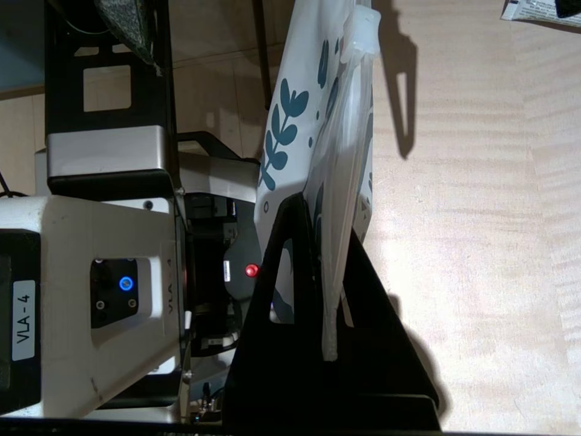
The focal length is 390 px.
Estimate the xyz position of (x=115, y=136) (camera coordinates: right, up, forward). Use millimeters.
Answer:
(-203, 95, 447)

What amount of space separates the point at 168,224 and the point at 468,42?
33.4cm

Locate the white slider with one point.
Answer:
(361,30)

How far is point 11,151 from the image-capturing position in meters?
1.122

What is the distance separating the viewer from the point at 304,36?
5.41 inches

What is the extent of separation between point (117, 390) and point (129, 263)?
0.201m

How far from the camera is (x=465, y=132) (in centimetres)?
26.0

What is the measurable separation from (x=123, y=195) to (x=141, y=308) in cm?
13.9

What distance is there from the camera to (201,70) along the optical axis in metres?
1.091

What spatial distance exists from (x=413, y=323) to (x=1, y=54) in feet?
3.794

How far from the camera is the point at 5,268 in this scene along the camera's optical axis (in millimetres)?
196

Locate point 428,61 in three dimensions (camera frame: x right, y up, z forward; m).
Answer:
(0.093, 0.105, 0.266)

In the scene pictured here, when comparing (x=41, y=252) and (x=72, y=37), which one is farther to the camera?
(x=72, y=37)

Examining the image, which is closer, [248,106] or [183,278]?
[183,278]

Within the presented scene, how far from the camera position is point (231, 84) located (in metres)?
1.080

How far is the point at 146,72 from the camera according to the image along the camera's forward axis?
0.461 metres

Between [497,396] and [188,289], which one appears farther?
[188,289]

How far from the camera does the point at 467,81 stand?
26.2cm
